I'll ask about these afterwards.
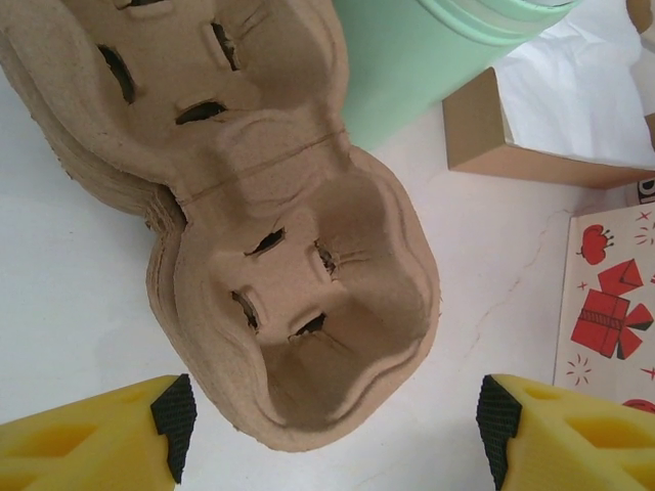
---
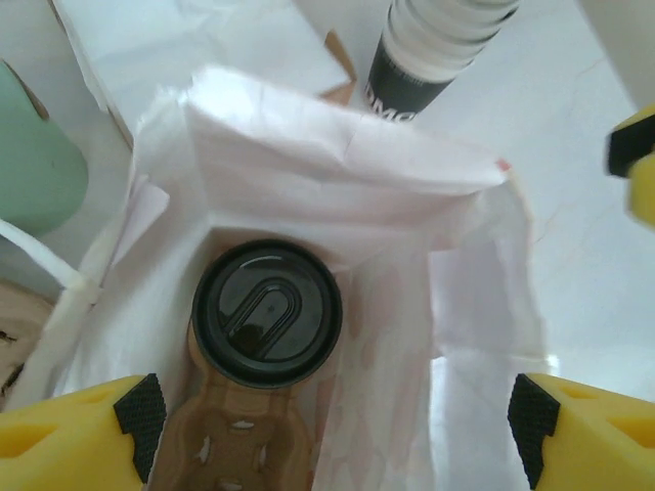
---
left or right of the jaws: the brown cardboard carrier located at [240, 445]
My answer: left.
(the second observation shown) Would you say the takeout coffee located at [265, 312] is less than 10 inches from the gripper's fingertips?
yes
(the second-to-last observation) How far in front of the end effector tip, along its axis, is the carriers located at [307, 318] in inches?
3.6 inches forward.
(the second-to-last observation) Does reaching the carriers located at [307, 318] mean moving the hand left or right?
I'm going with left.
